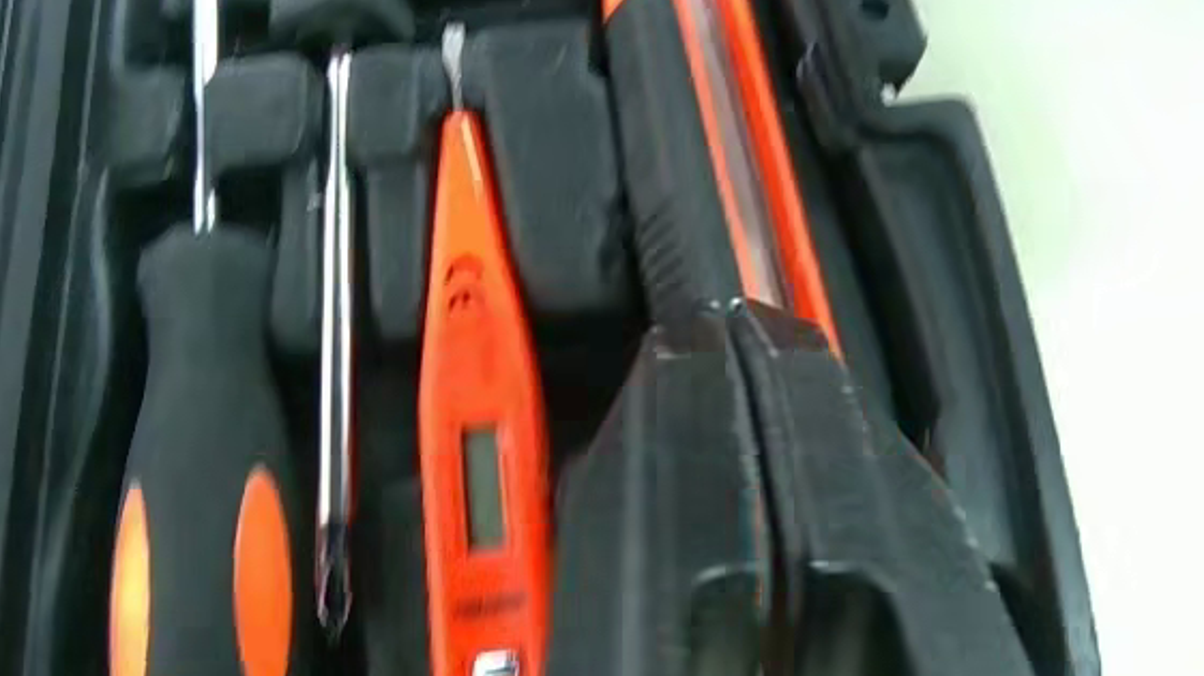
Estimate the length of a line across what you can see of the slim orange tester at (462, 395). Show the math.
Real span ≈ 1.7 cm
Edges: (422, 398), (539, 392)
Span in the image = √((539 − 422)² + (398 − 392)²) = 117 px
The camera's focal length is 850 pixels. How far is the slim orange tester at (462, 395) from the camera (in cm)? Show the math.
Depth = focal length × real span / span in the image = 850 × 1.7 / 117 = 12.4 cm
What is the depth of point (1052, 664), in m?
0.105
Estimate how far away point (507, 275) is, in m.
0.128
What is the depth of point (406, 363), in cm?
13.2
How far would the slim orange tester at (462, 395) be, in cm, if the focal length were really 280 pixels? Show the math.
Depth = focal length × real span / span in the image = 280 × 1.7 / 117 = 4.1 cm
